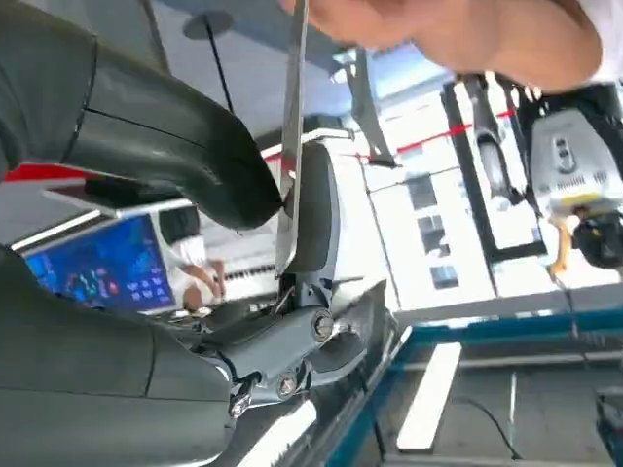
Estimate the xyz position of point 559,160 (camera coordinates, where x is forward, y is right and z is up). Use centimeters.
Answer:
(167.4, 93.8, 28.0)

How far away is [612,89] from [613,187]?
1.153ft

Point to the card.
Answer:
(292, 136)

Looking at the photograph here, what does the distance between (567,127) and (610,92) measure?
7.06 inches

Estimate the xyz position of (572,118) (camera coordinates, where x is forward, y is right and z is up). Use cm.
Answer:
(162.2, 95.7, 42.5)

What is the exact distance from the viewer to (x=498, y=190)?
1.89 metres

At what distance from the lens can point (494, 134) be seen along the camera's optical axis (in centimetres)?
186.9

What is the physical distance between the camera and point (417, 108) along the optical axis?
611.8 cm

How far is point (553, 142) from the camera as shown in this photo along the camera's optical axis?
65.87 inches

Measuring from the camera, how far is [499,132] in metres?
1.88

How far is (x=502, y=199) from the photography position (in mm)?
1889

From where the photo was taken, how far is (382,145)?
3.53 m

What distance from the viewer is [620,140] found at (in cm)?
160.9
